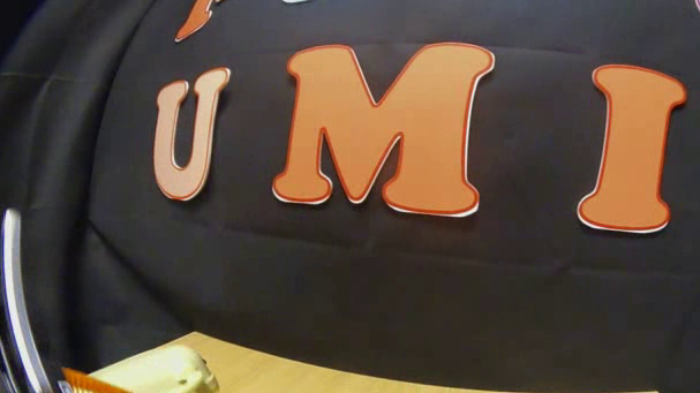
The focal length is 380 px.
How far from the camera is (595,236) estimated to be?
450 millimetres

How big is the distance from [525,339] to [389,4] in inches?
27.42

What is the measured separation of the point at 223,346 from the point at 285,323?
0.216 meters

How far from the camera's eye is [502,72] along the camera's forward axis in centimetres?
49.5

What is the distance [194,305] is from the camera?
0.770 metres

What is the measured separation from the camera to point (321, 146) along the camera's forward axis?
24.09 inches

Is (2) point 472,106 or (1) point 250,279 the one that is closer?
(2) point 472,106

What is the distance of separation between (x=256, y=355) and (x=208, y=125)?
53.6 cm

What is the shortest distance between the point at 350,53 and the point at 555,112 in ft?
1.164

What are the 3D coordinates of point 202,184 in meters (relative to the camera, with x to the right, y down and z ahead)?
(-0.310, -0.034, 0.722)

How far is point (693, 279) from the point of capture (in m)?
0.383

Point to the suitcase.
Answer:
(157, 384)

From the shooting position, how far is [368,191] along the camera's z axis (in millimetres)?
580

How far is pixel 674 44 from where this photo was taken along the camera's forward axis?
37.7 cm

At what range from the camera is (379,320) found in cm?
60.6

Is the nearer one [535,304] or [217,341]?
[535,304]

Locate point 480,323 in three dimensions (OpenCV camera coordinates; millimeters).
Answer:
(201, 233, 537)

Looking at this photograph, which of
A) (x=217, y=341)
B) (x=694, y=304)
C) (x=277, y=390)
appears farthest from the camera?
(x=217, y=341)
